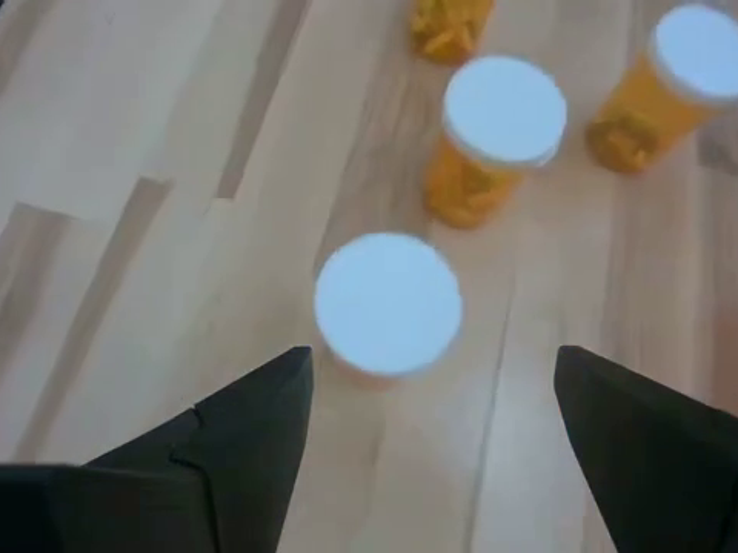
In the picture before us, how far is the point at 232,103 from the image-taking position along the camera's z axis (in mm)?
245

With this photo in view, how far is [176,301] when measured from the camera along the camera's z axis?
0.21 m

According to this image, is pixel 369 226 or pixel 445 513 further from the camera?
pixel 369 226

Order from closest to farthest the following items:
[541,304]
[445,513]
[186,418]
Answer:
1. [186,418]
2. [445,513]
3. [541,304]

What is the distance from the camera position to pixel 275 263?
220 mm

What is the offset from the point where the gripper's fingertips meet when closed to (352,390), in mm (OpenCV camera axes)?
(-21, 28, 97)

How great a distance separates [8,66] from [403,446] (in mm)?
253

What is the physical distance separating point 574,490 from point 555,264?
0.10 meters

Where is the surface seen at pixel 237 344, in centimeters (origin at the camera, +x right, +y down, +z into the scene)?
(-5.4, 2.8, 20.8)

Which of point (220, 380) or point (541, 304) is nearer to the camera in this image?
point (220, 380)

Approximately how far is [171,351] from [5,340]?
0.06m

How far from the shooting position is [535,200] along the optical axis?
0.791ft

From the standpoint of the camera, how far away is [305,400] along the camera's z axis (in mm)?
98

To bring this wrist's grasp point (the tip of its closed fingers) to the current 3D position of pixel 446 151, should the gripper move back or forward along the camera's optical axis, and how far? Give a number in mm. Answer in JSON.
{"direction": "forward", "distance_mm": 83}

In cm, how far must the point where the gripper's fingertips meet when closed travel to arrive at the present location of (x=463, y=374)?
10.8

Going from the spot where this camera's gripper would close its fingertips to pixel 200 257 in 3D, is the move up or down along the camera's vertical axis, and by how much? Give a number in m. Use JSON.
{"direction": "up", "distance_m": 0.027}

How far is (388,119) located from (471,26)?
0.06 meters

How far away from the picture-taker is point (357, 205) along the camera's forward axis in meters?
0.23

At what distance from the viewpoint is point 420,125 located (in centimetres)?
24.9

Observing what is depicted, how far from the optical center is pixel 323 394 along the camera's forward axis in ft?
0.67

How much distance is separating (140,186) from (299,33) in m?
0.12

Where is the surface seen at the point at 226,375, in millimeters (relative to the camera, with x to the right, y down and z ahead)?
(-57, 40, 203)

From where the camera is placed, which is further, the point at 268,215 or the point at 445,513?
the point at 268,215

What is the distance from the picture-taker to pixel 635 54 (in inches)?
10.89

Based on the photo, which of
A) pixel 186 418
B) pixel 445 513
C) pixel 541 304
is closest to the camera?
pixel 186 418

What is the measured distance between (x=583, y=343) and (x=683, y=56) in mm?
124

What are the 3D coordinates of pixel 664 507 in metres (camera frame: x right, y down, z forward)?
(0.042, 0.033, 0.068)
